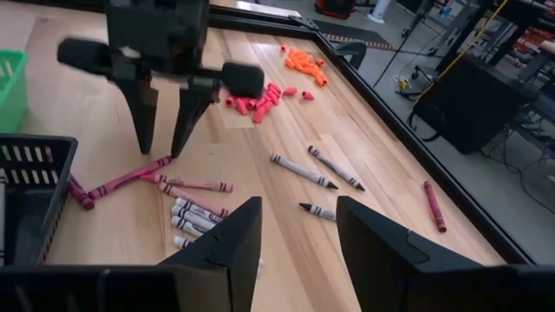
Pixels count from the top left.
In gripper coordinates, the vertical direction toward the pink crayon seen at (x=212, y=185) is down.
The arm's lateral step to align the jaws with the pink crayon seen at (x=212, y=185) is 0.078 m to the left.
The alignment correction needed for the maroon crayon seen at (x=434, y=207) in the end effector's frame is 0.201 m to the right and 0.138 m down.
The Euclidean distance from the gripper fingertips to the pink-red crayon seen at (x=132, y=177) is 0.225 m.
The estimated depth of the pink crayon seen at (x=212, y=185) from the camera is 0.297 m.
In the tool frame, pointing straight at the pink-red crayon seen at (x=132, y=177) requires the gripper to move down.
